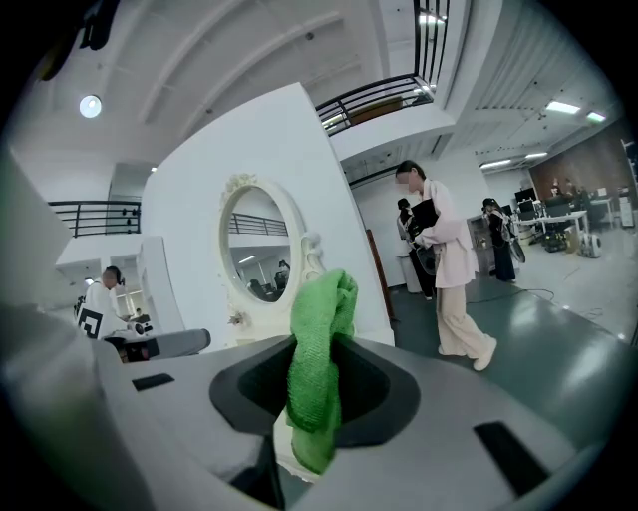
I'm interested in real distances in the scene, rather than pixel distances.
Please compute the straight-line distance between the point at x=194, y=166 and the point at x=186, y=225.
About 44.5 centimetres.

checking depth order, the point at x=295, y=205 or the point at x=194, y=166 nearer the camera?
The point at x=295, y=205.

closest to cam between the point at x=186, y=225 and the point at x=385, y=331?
The point at x=385, y=331.

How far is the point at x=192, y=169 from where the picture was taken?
About 82.1 centimetres.

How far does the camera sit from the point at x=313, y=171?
About 53.2 centimetres.

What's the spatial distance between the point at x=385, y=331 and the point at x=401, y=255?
About 248.4 centimetres.

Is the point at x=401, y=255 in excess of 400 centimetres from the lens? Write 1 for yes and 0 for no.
0

